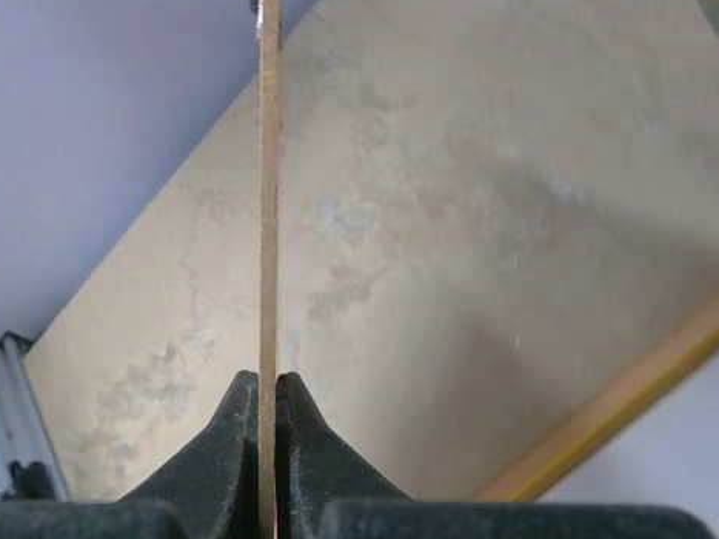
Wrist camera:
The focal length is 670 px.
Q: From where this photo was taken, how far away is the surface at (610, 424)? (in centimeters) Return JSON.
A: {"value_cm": 38.8}
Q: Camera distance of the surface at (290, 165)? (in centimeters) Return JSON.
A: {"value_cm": 62.7}
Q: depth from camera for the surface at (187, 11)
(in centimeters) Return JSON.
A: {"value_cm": 66.8}
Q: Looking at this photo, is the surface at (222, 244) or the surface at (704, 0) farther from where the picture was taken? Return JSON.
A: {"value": "surface at (222, 244)"}
